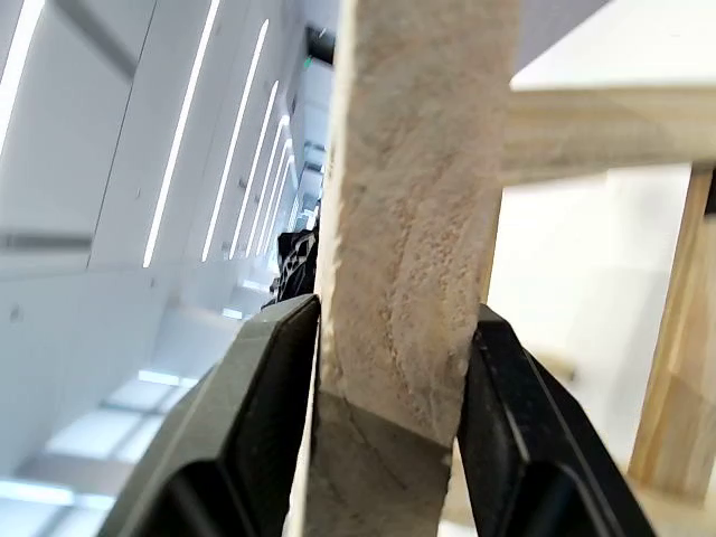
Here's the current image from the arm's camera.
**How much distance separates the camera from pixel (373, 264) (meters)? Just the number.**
0.069

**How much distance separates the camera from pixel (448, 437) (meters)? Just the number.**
0.075

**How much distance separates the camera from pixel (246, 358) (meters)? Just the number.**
0.063

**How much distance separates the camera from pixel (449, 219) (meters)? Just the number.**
0.069

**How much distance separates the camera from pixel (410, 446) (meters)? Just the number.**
0.076

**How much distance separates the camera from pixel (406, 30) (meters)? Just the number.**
0.064

